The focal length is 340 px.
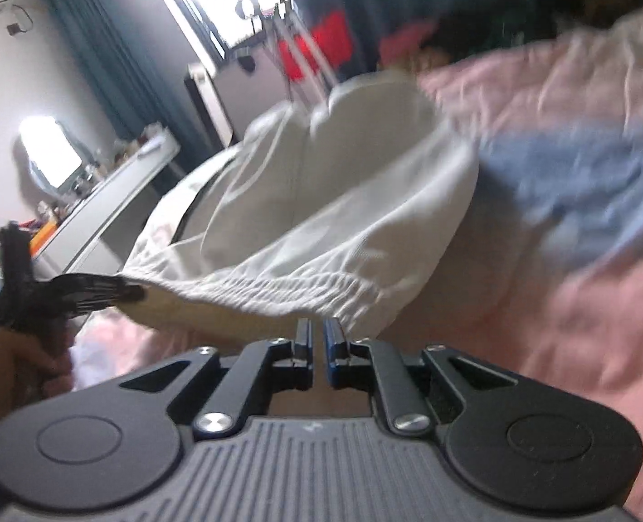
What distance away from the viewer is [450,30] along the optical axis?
107.6 cm

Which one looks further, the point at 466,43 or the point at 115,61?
the point at 115,61

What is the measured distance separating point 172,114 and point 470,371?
2138 millimetres

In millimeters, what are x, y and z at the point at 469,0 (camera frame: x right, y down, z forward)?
(705, -1212, 1097)

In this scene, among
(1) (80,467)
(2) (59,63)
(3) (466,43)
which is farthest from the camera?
(2) (59,63)

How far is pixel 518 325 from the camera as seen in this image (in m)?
0.205

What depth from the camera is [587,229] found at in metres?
0.224

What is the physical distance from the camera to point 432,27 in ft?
4.063

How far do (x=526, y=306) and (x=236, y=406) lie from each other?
226 mm

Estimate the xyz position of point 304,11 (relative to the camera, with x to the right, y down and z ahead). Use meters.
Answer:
(-0.077, -1.223, 1.309)

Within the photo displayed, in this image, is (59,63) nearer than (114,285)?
No

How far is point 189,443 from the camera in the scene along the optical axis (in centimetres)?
5.1

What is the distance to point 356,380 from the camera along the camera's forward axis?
0.094 m

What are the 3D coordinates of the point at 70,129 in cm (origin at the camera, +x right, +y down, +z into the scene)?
(-154.5, -80.5, 151.1)

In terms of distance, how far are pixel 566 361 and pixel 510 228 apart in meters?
0.142

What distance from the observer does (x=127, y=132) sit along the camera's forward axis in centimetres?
182.7

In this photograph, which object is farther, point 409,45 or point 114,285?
point 409,45

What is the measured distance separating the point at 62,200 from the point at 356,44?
1732 mm

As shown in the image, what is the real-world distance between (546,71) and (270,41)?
1008 millimetres

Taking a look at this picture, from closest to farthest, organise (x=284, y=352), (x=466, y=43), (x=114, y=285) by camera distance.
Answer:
1. (x=284, y=352)
2. (x=114, y=285)
3. (x=466, y=43)

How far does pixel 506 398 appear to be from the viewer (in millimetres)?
60

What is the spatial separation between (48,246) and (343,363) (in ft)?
4.749

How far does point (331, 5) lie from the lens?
1.267 metres
